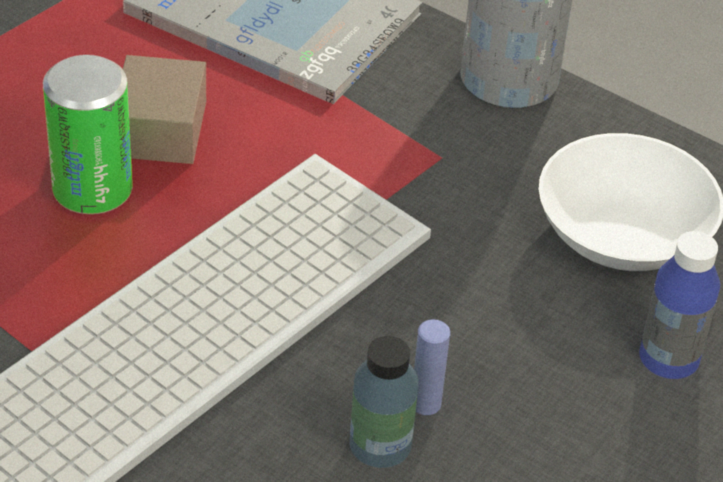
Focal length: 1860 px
### I want to know how far the cylinder near 431,364 is from the camera. (in centimetres)
136 cm.

### How far away does the surface at 260,415 sit from the point where this was shot? (in centimetres)
139 cm.

### Could you check if the box near 165,107 is closer to the camera than 300 cm? Answer yes or no.
Yes.

### What is the distance between the camera and the can near 88,133? (in centimetres)
147 cm.

### Can you tell how far the keyboard near 196,326 is from the camera? (in centimetres)
143 cm.

### Estimate how far the keyboard near 196,326 lies from the can near 88,133 in the physical scene. (in centimetres)
18 cm.

### distance the cylinder near 431,364 and the box near 165,107
(in centimetres)
36 cm.

### Pick the farther one: the surface at 202,2 or the surface at 623,364.
The surface at 202,2.

